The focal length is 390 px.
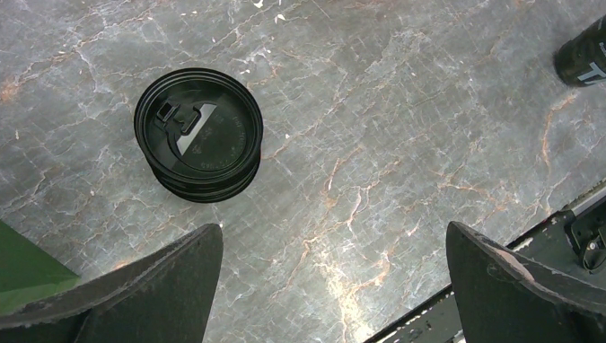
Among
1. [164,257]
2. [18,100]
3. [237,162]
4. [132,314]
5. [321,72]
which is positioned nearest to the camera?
[132,314]

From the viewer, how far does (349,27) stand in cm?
43.0

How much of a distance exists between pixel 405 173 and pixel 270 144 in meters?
0.15

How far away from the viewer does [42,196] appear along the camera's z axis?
32.8 centimetres

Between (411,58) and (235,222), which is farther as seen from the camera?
(411,58)

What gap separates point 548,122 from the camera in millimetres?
479

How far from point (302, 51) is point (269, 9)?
0.178 feet

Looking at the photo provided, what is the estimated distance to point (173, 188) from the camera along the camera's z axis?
308 millimetres

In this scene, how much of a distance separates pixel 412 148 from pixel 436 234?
9.8 cm

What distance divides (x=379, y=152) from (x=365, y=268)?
12.2 centimetres

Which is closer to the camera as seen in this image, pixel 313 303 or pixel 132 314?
pixel 132 314

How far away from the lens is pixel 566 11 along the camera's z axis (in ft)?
1.73

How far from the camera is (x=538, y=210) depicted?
44.7cm

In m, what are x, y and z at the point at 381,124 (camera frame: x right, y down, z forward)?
(0.085, -0.051, 0.416)

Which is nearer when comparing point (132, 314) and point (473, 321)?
point (132, 314)

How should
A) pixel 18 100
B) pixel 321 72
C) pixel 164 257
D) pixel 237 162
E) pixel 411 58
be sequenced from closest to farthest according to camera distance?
pixel 164 257, pixel 237 162, pixel 18 100, pixel 321 72, pixel 411 58

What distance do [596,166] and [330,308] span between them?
411 mm

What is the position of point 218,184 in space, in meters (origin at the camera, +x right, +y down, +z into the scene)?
(-0.065, 0.010, 0.308)

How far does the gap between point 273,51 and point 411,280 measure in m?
0.27

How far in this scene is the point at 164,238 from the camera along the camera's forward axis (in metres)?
0.34

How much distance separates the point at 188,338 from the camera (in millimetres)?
116

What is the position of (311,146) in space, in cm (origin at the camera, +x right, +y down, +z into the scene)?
(0.9, -2.5, 39.2)

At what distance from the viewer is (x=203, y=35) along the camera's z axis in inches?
15.24
